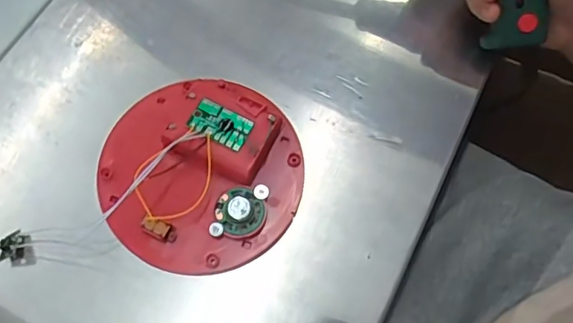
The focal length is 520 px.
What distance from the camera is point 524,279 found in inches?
16.70

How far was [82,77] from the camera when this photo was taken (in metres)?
0.346

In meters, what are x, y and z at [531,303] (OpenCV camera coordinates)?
(0.192, 0.111, 0.404)

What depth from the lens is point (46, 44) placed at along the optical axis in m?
0.356

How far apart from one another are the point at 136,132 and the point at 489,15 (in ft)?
0.769

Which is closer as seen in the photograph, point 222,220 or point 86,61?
point 222,220

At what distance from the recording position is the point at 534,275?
42.6 cm

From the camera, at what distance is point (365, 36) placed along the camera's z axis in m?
0.364

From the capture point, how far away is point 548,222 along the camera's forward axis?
47.1 cm

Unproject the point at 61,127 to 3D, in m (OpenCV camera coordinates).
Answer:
(-0.143, -0.022, 0.330)

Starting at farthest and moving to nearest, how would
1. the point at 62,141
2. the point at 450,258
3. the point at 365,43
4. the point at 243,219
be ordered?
the point at 450,258, the point at 365,43, the point at 62,141, the point at 243,219

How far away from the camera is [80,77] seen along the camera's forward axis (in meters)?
0.346

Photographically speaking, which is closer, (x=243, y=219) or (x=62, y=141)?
(x=243, y=219)

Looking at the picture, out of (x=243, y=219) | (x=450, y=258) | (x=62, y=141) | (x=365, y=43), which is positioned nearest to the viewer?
(x=243, y=219)

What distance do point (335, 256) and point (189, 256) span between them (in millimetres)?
84

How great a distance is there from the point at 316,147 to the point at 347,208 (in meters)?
0.043

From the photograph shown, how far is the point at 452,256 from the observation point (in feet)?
1.509

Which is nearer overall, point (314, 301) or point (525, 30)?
point (314, 301)

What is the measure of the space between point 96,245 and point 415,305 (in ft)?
0.850

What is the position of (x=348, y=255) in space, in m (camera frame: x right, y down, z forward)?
(0.036, 0.055, 0.305)

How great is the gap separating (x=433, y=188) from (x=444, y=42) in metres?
0.121

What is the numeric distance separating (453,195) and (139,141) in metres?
0.315

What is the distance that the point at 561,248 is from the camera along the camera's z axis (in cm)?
44.7
